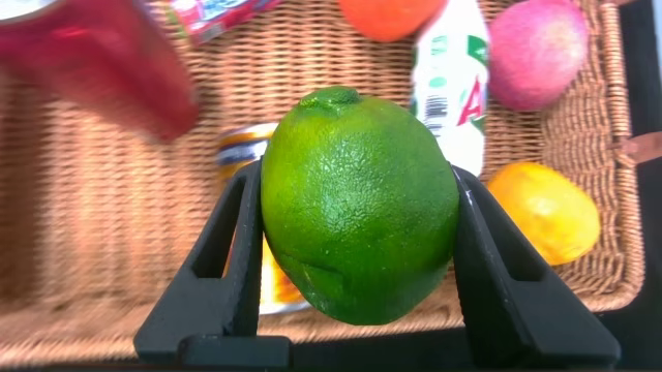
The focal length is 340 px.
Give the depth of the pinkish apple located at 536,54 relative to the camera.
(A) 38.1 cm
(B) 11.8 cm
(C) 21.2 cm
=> C
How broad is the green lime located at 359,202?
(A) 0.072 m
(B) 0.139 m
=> A
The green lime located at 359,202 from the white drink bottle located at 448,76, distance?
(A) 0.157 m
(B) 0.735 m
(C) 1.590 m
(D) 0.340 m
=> A
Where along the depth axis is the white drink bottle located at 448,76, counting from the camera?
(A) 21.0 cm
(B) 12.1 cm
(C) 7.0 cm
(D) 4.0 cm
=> A
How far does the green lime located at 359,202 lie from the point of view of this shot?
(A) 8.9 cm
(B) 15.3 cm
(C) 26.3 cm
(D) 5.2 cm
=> A
